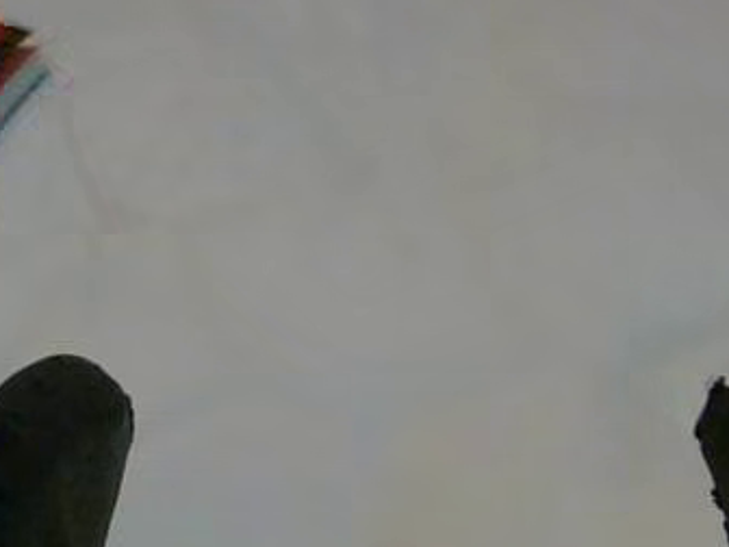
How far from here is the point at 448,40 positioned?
0.434m

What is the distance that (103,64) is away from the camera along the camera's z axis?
16.55 inches

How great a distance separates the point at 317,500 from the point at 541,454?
0.244ft

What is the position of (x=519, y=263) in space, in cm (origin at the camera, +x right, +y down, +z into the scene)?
(5.9, -0.3, 33.7)

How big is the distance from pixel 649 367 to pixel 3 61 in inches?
12.36

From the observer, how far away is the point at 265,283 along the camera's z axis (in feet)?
1.087

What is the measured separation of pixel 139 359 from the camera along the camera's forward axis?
0.309m

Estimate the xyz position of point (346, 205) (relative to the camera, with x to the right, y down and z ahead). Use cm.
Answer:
(-0.8, -2.7, 35.8)

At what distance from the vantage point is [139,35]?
43.7cm

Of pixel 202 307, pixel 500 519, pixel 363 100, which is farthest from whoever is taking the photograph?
pixel 363 100

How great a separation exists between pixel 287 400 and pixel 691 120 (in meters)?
0.224

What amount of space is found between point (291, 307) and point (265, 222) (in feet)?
0.148

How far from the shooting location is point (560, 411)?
293 millimetres

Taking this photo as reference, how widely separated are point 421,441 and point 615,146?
0.170 m

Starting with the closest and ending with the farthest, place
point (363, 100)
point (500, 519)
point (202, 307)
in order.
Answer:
point (500, 519)
point (202, 307)
point (363, 100)

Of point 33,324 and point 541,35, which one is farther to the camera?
point 541,35

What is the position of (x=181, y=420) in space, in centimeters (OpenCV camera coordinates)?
(-6.3, 5.0, 29.3)

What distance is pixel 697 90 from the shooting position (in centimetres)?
40.7

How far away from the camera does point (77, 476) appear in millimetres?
83

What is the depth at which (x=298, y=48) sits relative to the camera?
1.408ft

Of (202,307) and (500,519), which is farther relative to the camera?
(202,307)

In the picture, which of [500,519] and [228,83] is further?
[228,83]

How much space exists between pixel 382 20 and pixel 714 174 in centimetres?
17.9
